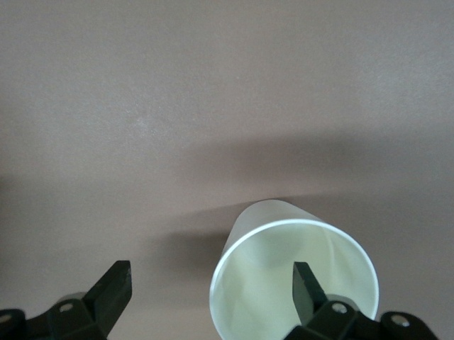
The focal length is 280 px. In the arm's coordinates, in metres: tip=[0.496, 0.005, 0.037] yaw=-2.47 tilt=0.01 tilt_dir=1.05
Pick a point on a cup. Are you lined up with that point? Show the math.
Cup: at (274, 234)
Spot straight below the gripper: (212, 276)
Error right in the image ≈ 0.045 m
Error up in the image ≈ 0.012 m
Image right, in the arm's axes = (cos(yaw), sin(yaw)) = (cos(-2.47), sin(-2.47)) = (-0.783, -0.622)
Image up, in the arm's axes = (-sin(yaw), cos(yaw)) = (0.622, -0.783)
Move = error right × image right + error up × image up = 0.045 × (-0.783, -0.622) + 0.012 × (0.622, -0.783) = (-0.028, -0.037) m
New position = tip + move = (0.496, 0.005) + (-0.028, -0.037) = (0.468, -0.032) m
Length of the move = √((-0.028)² + (-0.037)²) = 0.046 m
Lined up (within 0.02 m)? 0.046 ≥ 0.02, so no
